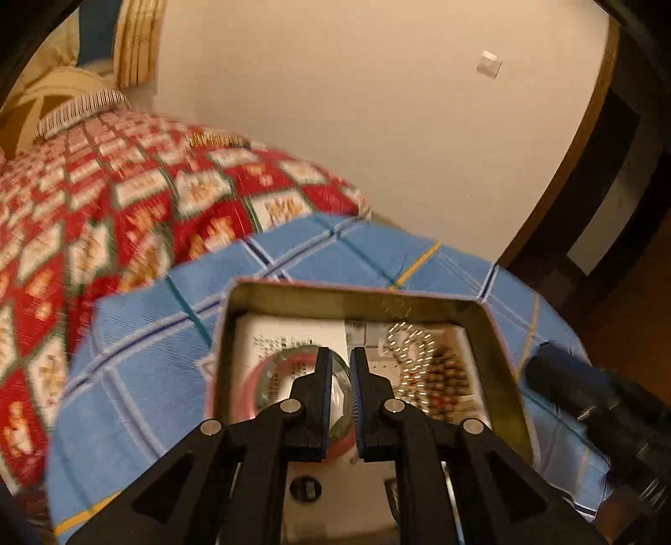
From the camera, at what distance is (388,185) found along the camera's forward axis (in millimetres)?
1177

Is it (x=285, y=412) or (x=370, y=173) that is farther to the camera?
(x=370, y=173)

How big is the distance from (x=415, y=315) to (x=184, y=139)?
53.9cm

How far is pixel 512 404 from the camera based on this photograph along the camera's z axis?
0.144 meters

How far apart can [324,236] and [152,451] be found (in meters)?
0.228

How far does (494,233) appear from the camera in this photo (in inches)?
40.04

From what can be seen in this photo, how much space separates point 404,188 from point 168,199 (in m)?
1.110

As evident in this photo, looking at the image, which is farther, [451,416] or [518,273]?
[518,273]

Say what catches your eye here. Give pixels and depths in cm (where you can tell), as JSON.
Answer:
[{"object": "red patterned quilt", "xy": [105, 218]}, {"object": "gold-coloured strand", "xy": [214, 141]}, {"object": "open metal tin", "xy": [365, 294], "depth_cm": 16.8}, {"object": "pearl necklace", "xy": [409, 348]}, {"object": "green jade bracelet", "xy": [271, 370]}]

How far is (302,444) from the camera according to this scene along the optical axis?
0.067m

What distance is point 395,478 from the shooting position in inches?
5.09

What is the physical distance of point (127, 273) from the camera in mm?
174

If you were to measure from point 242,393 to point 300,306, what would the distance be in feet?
0.229

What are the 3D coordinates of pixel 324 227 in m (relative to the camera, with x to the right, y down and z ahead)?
(-0.014, -0.062, 0.255)

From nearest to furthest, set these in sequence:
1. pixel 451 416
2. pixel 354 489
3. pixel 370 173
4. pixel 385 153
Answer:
pixel 354 489 → pixel 451 416 → pixel 385 153 → pixel 370 173

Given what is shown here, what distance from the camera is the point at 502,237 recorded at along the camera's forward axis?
3.289 feet

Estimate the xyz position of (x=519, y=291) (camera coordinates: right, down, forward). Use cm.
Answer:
(23.7, 0.3, 27.8)

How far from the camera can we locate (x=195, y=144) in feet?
1.275
